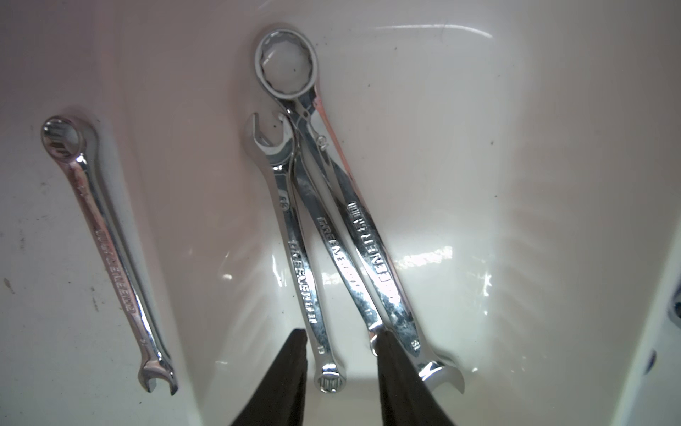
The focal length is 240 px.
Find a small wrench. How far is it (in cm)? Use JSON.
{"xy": [275, 163], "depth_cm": 12.6}
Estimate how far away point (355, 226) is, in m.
0.133
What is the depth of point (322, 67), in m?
0.115
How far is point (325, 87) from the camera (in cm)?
11.8
